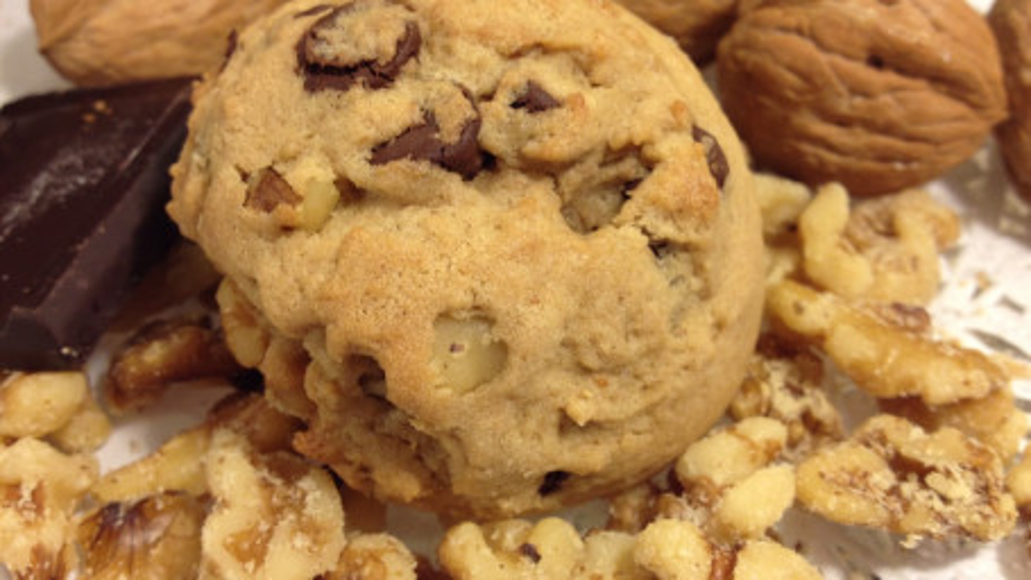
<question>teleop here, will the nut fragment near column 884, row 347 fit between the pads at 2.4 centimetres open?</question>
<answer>yes</answer>
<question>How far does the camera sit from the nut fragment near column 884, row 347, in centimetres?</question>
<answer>19.9 centimetres</answer>
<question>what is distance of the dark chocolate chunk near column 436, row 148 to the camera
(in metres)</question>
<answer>0.173 metres</answer>
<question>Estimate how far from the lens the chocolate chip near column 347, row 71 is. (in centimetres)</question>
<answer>17.8 centimetres</answer>
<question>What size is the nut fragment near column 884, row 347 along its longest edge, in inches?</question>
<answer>1.3 inches</answer>
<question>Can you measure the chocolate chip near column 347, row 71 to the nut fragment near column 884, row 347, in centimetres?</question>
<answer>7.7 centimetres</answer>
